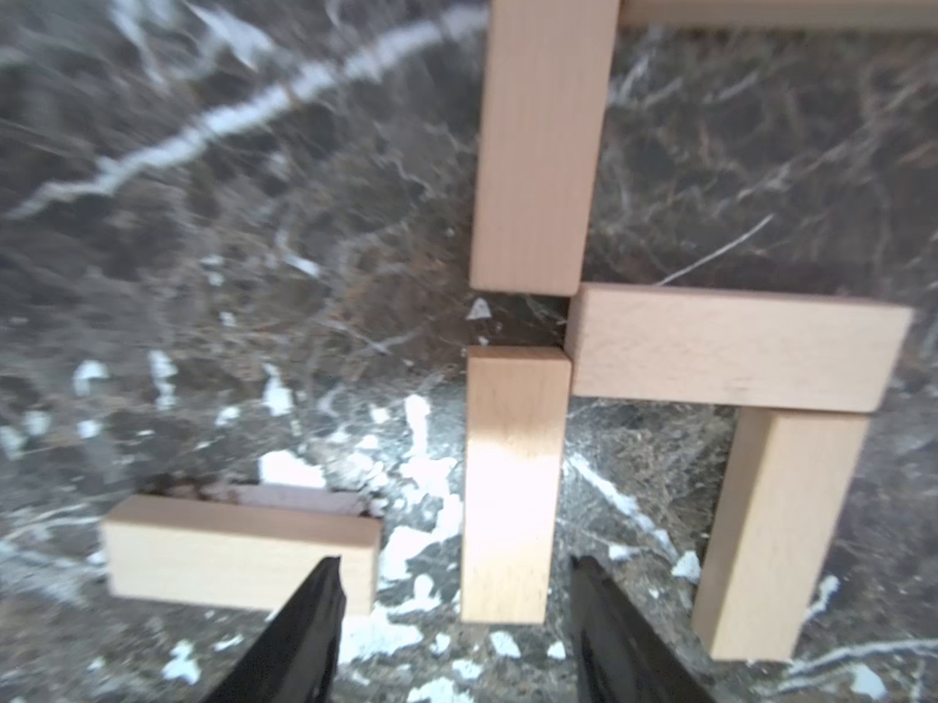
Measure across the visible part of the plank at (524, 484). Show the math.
Physical size ≈ 2.9 cm
Edge pixels: (465, 483), (558, 486)
Size in the image = √((558 - 465)² + (486 - 483)²) = 93 px
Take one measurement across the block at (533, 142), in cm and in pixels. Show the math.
Physical size ≈ 2.9 cm
Edge pixels: (479, 137), (598, 150)
Size in the image = √((598 - 479)² + (150 - 137)²) = 120 px
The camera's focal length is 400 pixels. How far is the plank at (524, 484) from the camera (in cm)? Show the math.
Depth = focal length · physical size / size in the image = 400 · 2.9 / 93 = 12.5 cm
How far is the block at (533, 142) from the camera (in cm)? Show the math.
Depth = focal length · physical size / size in the image = 400 · 2.9 / 120 = 9.7 cm
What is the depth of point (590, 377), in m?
0.115
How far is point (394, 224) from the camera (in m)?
0.116
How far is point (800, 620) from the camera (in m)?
0.138
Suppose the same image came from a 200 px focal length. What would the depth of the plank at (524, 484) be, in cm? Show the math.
Depth = focal length · physical size / size in the image = 200 · 2.9 / 93 = 6.2 cm
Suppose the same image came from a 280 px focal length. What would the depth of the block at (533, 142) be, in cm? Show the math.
Depth = focal length · physical size / size in the image = 280 · 2.9 / 120 = 6.8 cm
